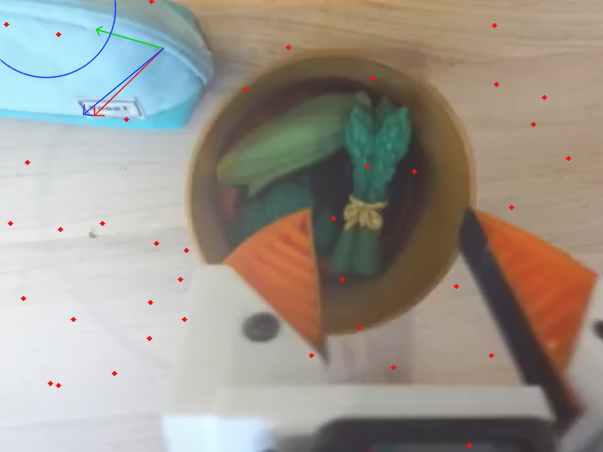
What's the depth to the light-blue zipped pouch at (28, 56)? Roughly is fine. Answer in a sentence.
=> The distance from the camera to the light-blue zipped pouch at (28, 56) is 23 centimetres.
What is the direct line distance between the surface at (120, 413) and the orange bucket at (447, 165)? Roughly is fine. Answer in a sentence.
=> The distance of the surface at (120, 413) from the orange bucket at (447, 165) is about 28 centimetres.
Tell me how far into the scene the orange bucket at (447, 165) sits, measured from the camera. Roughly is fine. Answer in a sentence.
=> Along the camera's viewing axis, the orange bucket at (447, 165) is 25 centimetres out.
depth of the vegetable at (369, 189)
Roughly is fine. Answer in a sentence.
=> The depth of the vegetable at (369, 189) is 25 centimetres.
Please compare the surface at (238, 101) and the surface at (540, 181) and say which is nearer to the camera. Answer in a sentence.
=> Of the surface at (238, 101) and the surface at (540, 181), nearest the camera position is the surface at (238, 101).
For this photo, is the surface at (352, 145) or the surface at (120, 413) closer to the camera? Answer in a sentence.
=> Of the surface at (352, 145) and the surface at (120, 413), the shallower in depth is the surface at (352, 145).
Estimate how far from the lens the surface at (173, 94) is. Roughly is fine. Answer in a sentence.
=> Seen from the camera, the surface at (173, 94) lies at a depth of 26 centimetres.
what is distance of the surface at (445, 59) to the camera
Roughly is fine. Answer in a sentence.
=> As far as I can tell, the surface at (445, 59) is 31 centimetres from the camera.
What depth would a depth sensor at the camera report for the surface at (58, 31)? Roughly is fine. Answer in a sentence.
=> The surface at (58, 31) has a depth from the camera of 22 centimetres.
